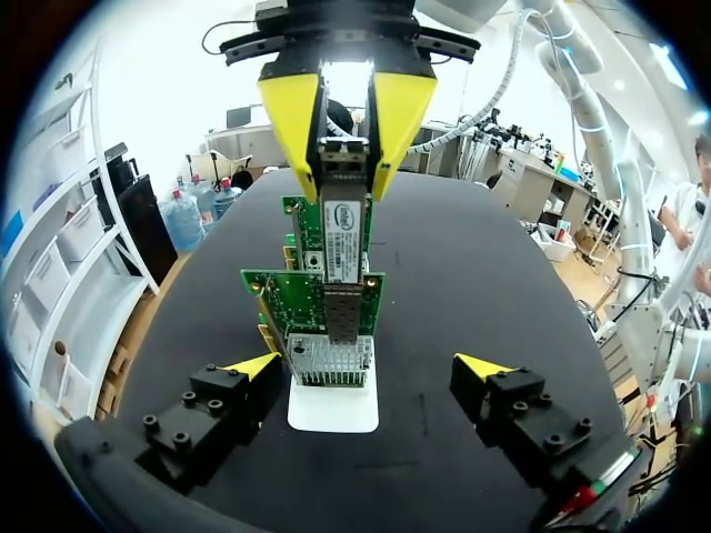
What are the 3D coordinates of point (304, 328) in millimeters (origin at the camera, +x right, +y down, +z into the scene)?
(-34, 31, 122)

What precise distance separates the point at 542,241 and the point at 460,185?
5.316 ft

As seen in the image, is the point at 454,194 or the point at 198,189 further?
the point at 198,189

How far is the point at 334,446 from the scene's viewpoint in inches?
6.17

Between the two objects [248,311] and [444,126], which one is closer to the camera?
[248,311]

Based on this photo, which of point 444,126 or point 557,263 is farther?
point 444,126

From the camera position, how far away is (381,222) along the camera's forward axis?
421 mm

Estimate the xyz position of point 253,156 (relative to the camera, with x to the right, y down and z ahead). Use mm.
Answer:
(-1556, -1595, 2672)

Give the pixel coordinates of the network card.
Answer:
(279, 291)

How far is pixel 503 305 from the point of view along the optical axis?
29.1 cm

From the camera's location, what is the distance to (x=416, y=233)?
1.322 ft

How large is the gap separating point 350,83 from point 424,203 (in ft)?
8.71

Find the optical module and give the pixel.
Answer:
[342,228]

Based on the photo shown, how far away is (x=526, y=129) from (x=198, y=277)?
352.6cm

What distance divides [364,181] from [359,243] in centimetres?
2.1

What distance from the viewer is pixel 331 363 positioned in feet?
0.46

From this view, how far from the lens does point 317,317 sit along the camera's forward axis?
4.63 inches

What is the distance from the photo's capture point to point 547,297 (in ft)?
1.02

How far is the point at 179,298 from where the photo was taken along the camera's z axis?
251mm
